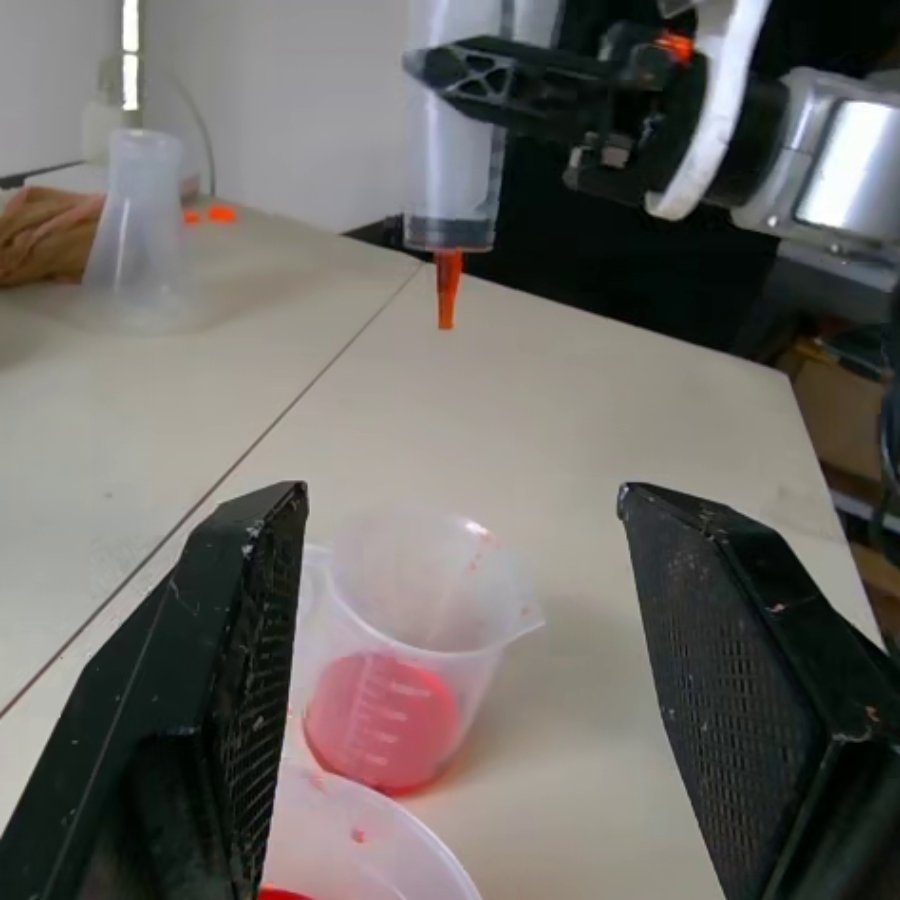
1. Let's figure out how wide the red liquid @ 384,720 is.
~5.6 centimetres
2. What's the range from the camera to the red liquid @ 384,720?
~26.3 centimetres
